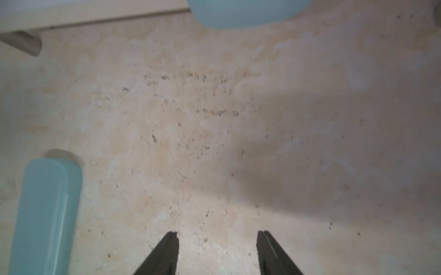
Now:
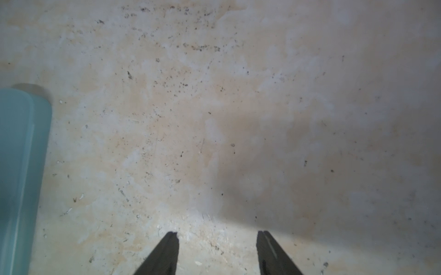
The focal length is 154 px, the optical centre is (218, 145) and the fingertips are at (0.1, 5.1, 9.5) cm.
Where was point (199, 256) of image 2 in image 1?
out of view
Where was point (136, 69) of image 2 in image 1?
[160, 133]
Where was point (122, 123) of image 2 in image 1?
[149, 183]
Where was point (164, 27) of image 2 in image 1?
[184, 94]
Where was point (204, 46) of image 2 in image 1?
[223, 111]
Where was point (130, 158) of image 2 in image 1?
[159, 216]
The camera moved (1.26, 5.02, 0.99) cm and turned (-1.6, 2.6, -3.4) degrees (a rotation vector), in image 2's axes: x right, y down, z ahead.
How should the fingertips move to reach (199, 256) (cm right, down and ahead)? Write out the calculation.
Match in image 1: out of view, so can't triangulate
Depth by eye ≈ 13.6 cm
Right of the camera ≈ -1.6 cm
Down from the camera ≈ 9.1 cm
Offset = (right, down, depth) - fingertips = (-1.6, 9.1, 13.6) - (0.1, 5.1, 9.5) = (-1.7, 4.0, 4.1) cm
Would closing now pinch that exact spot? no
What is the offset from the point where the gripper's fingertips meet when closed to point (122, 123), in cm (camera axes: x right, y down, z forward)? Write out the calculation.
Match in image 1: (149, 183)
Lens distortion: small, but non-square pixels can throw off triangulation
Depth by eye ≈ 15.6 cm
Right of the camera = (x - centre x) * depth / focal length = (122 - 218) * 15.6 / 154 = -9.7 cm
Down from the camera = (y - centre y) * depth / focal length = (123 - 145) * 15.6 / 154 = -2.2 cm
Offset = (right, down, depth) - fingertips = (-9.7, -2.2, 15.6) - (0.1, 5.1, 9.5) = (-9.8, -7.3, 6.1) cm
Would closing now pinch that exact spot? no
